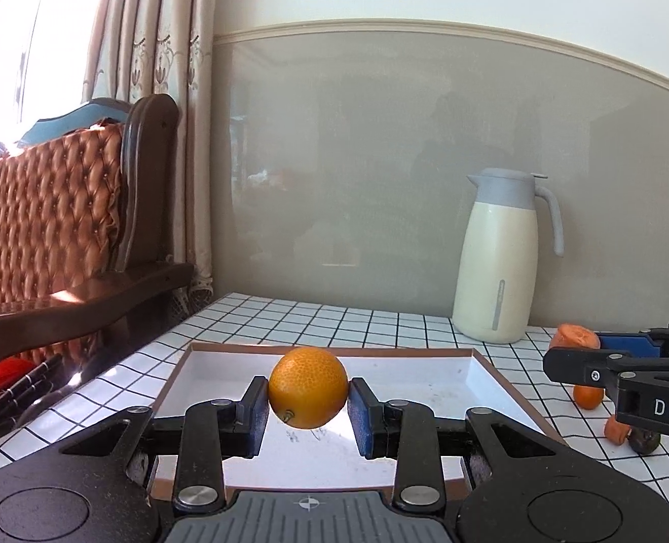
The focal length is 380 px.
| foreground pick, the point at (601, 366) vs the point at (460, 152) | The point at (601, 366). |
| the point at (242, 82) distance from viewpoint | 683 mm. |
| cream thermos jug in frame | Y. |
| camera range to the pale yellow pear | No pale yellow pear in this image. |
